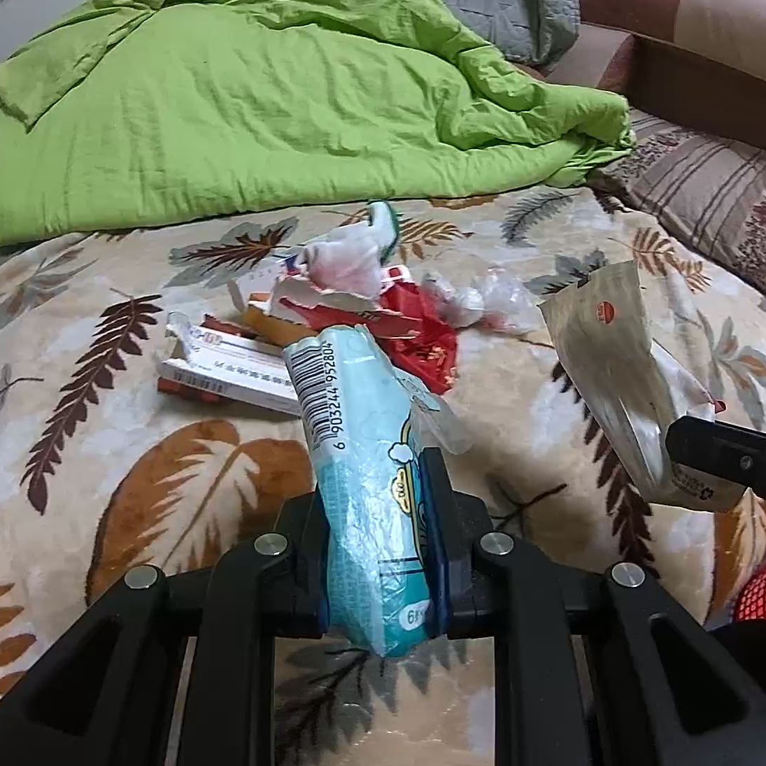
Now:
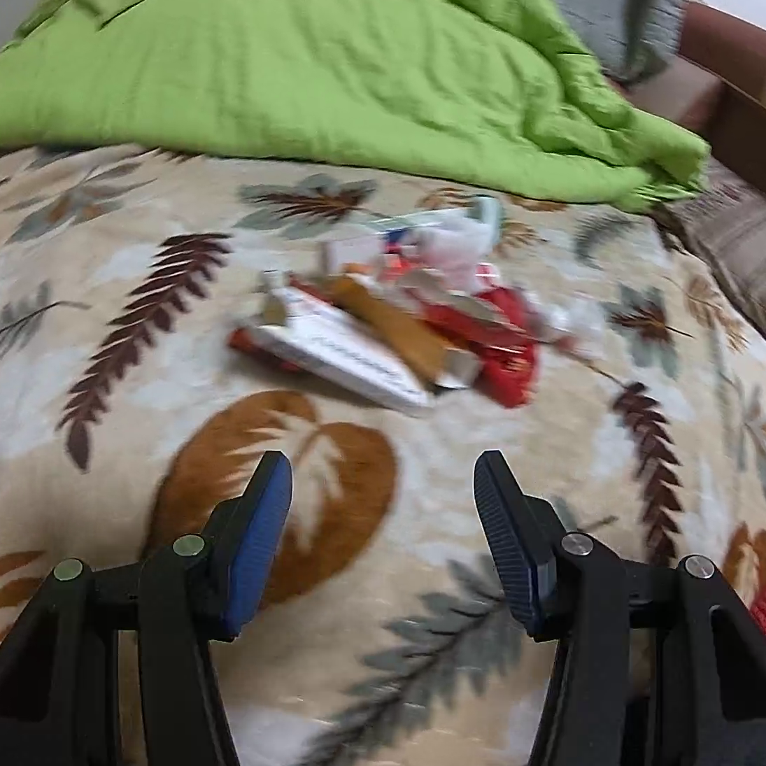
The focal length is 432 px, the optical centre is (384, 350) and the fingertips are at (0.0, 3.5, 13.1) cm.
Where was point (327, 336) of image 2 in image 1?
[230, 362]
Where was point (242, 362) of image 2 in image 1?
[171, 402]
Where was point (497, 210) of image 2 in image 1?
[385, 210]
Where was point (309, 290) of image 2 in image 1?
[225, 327]
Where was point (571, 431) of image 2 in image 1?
[506, 407]
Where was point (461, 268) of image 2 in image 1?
[354, 274]
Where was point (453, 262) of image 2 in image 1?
[345, 270]
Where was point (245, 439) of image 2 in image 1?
[174, 468]
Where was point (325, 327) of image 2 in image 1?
[230, 354]
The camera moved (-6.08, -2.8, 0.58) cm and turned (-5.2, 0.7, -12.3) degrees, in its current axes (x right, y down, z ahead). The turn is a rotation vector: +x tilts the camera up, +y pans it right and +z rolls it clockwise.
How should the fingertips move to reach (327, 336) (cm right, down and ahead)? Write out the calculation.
Match in image 1: (230, 362)
Lens distortion: too large to triangulate
Depth by eye ≈ 23.9 cm
Right of the camera = (x − centre x) × depth / focal length = (327 − 384) × 23.9 / 432 = -3.2 cm
Down from the camera = (y − centre y) × depth / focal length = (336 − 350) × 23.9 / 432 = -0.8 cm
Offset = (right, down, depth) − fingertips = (-3.2, -0.8, 23.9) − (0.0, 3.5, 13.1) = (-3.2, -4.3, 10.8) cm
Between the fingers? no
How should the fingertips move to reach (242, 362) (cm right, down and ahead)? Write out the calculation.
Match in image 1: (171, 402)
Lens distortion: too large to triangulate
Depth by eye ≈ 26.1 cm
Right of the camera ≈ -9.0 cm
Down from the camera ≈ 0.8 cm
Offset = (right, down, depth) − fingertips = (-9.0, 0.8, 26.1) − (0.0, 3.5, 13.1) = (-9.0, -2.7, 13.0) cm
Between the fingers? no
